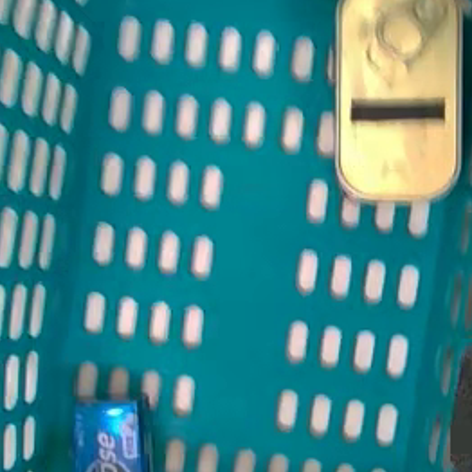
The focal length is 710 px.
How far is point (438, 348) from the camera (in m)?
0.349
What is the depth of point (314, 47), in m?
0.364
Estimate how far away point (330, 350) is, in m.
0.377
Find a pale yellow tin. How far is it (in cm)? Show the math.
Position in the image: (397, 139)
Edges: (335, 87), (462, 87)
Apparent span = 462 - 335 = 127 px
Actual span ≈ 5.7 cm
Depth = focal length × actual span / apparent span = 710 × 5.7 / 127 = 31.9 cm
